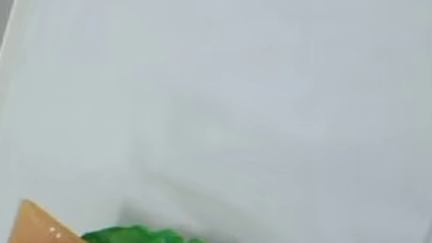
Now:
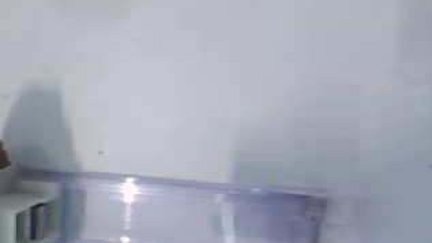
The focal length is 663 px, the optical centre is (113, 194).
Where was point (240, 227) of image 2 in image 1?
out of view
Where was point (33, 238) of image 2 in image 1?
out of view
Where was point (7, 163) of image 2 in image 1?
out of view
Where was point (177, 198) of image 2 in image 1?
out of view
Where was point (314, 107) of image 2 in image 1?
out of view
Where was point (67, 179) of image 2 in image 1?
out of view
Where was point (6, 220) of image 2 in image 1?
out of view
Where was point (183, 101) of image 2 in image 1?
out of view
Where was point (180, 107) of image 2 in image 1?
out of view
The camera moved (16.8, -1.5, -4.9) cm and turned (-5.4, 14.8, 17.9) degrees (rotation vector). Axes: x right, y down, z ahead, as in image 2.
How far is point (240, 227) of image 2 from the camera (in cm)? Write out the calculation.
In image 1: out of view, so can't triangulate
Estimated depth ~ 25.4 cm
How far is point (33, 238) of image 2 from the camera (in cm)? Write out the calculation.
In image 1: out of view, so can't triangulate
Estimated depth ~ 25.3 cm
